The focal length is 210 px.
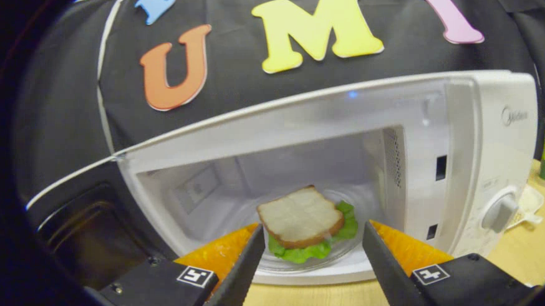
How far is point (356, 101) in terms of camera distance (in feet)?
0.389

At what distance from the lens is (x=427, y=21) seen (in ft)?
1.053

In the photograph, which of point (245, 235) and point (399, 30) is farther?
point (399, 30)

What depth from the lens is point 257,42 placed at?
0.490 meters

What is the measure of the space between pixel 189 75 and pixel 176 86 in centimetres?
6.4

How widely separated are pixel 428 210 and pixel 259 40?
22.95 inches

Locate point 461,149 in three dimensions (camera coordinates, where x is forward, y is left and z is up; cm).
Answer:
(9.5, -13.2, 0.2)

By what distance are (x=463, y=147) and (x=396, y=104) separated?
0.064 metres

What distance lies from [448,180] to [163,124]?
745 millimetres

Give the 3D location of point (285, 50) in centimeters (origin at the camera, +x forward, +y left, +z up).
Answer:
(47.9, -2.6, 31.6)

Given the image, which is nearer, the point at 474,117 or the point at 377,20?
the point at 474,117

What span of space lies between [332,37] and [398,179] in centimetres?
49.1

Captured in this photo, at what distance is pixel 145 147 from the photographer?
188mm

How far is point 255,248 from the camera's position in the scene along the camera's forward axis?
124 millimetres

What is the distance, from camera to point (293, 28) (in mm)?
459

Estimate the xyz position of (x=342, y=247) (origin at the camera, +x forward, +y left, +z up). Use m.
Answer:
(0.218, -0.084, -0.138)

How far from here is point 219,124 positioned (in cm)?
15.5

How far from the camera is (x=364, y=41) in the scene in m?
0.420

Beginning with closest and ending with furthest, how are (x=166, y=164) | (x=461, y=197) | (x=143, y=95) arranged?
(x=461, y=197) < (x=166, y=164) < (x=143, y=95)

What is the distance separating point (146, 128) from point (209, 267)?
734 mm

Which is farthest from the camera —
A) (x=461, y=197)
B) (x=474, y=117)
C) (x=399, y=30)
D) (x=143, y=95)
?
(x=143, y=95)

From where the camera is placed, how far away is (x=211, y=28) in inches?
19.85

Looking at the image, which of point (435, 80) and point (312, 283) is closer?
point (435, 80)
